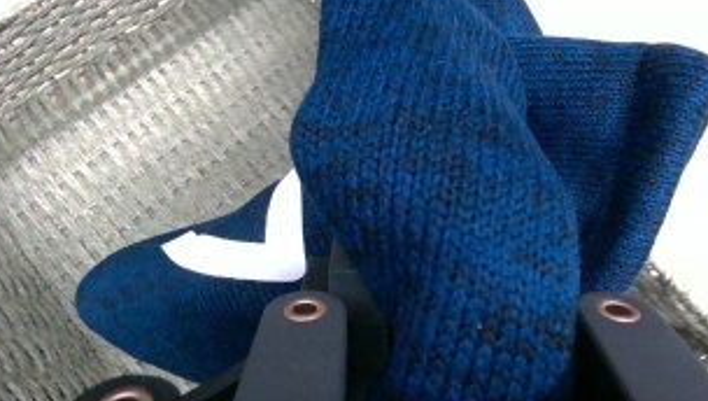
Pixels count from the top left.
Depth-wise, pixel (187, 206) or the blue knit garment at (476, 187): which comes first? The blue knit garment at (476, 187).
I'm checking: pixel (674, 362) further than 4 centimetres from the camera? Yes.
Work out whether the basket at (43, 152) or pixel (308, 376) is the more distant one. The basket at (43, 152).
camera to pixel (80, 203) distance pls 34.1 centimetres.
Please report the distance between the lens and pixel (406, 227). 7.7 centimetres.
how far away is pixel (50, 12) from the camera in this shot 31.7 centimetres.
